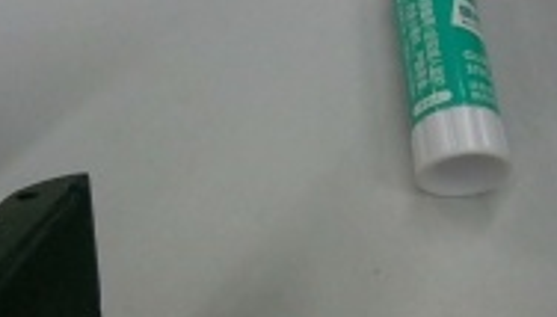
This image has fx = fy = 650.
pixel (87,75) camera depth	8 in
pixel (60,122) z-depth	7 in
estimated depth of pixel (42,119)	7 in
